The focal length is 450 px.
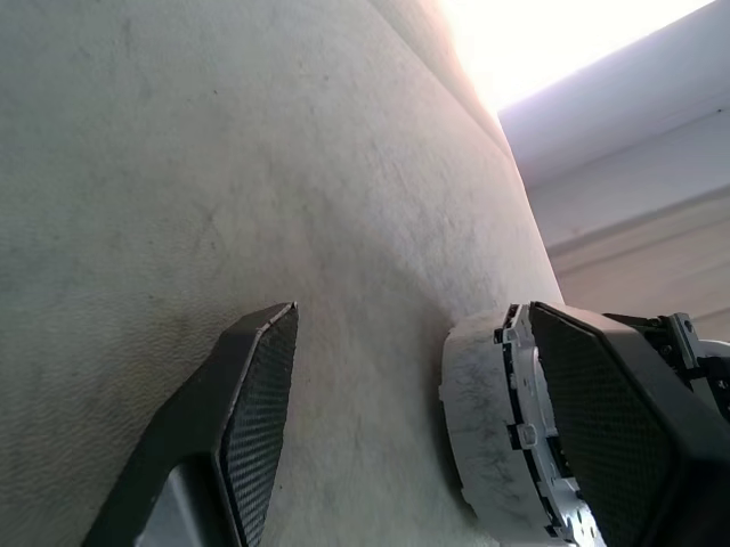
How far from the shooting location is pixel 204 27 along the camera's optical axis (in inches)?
4.94

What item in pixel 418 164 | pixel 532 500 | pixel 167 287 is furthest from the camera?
pixel 418 164

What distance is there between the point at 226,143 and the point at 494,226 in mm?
280

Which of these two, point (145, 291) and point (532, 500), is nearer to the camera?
point (145, 291)

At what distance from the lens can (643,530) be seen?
6.4cm

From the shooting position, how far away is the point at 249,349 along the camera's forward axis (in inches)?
3.01

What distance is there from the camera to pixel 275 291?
0.112 m

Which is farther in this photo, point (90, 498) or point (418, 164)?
point (418, 164)

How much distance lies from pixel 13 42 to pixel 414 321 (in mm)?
139

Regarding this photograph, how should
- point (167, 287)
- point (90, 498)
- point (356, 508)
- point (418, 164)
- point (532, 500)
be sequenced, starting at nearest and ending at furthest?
point (90, 498), point (167, 287), point (356, 508), point (532, 500), point (418, 164)

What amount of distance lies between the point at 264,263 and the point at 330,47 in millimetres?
128

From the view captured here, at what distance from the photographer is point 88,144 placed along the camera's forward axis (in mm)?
82

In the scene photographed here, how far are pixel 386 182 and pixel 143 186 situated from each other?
123 millimetres

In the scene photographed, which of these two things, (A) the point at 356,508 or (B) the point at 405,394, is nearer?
(A) the point at 356,508

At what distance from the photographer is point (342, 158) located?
170 mm

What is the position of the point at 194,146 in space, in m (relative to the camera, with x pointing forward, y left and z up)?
(0.106, 0.041, 0.031)

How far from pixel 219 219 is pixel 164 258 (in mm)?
20

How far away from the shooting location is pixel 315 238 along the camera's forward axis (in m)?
0.135

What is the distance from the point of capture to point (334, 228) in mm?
147

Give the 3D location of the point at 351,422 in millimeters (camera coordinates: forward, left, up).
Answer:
(120, 4, -39)

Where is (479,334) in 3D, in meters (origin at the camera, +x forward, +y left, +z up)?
(0.172, -0.043, -0.022)

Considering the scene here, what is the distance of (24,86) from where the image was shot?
0.249ft

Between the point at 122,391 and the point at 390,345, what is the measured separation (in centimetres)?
9.5
